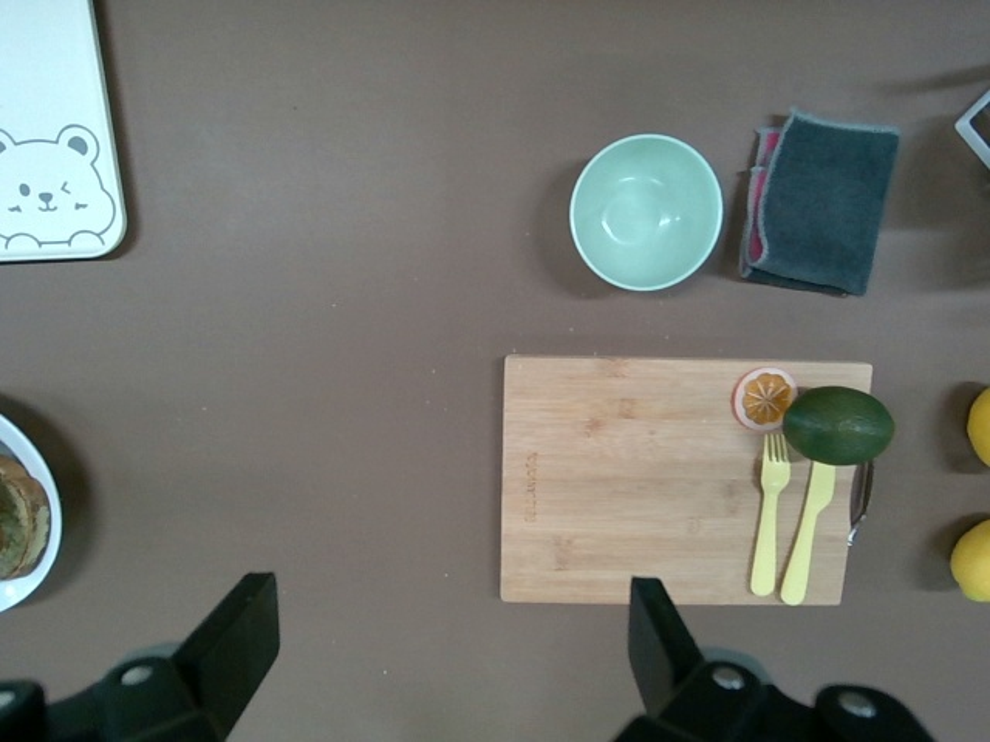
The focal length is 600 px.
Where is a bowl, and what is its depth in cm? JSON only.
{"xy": [647, 194], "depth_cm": 49.8}
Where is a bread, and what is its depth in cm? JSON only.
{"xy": [25, 513], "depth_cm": 52.4}
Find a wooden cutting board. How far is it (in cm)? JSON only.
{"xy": [630, 464], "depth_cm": 54.6}
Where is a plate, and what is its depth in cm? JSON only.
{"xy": [16, 444], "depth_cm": 52.9}
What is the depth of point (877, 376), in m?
0.54
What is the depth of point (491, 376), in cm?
54.5
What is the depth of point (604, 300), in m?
0.53
